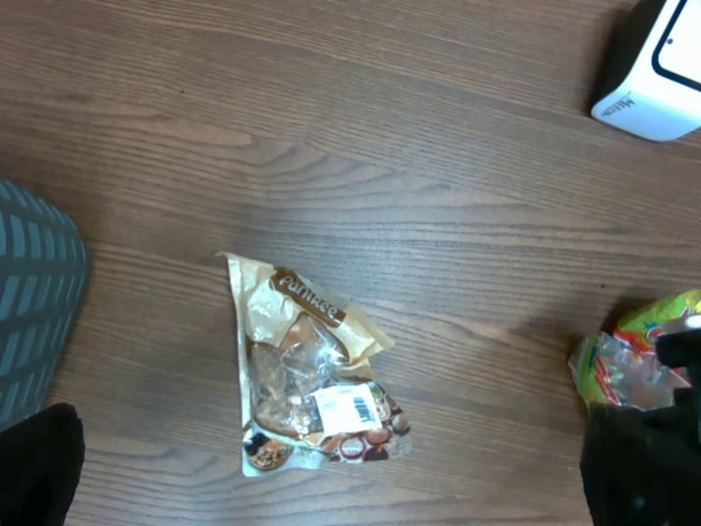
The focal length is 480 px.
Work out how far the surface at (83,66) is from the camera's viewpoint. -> 40.2 centimeters from the camera.
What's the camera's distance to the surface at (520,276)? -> Roughly 45.7 centimeters from the viewpoint.
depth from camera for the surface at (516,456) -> The depth is 45.3 centimeters.
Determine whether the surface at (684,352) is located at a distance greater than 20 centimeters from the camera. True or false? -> True
